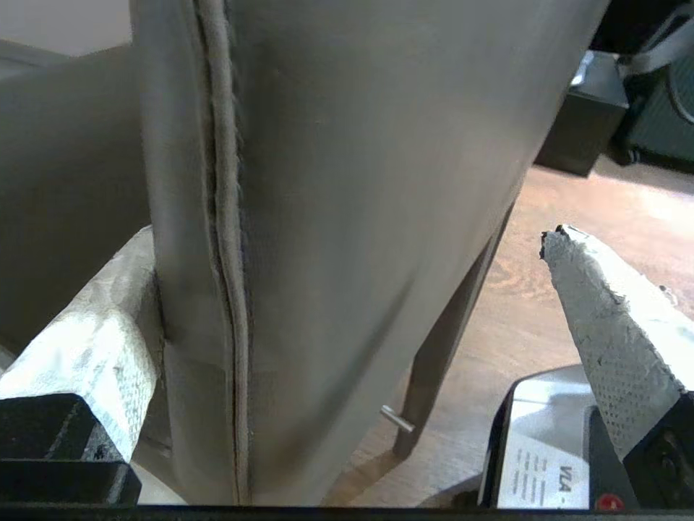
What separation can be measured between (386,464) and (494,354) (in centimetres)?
34.1

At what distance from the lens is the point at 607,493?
516 mm

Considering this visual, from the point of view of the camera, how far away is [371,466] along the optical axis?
0.753 m

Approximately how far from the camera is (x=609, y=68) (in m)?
1.442

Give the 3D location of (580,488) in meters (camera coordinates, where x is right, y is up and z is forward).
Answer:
(0.253, -0.248, 0.511)

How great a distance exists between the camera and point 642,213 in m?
1.369

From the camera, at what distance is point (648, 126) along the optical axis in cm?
139.0

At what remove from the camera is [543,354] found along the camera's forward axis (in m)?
0.977

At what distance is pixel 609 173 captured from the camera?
148.0cm

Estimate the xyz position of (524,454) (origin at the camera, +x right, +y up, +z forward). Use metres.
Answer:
(0.202, -0.221, 0.536)

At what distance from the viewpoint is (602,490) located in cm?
51.8

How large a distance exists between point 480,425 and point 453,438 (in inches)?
2.43

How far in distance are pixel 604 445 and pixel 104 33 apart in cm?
154.3

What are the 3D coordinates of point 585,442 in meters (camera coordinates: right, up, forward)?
(0.276, -0.211, 0.546)

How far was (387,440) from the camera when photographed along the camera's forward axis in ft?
2.596
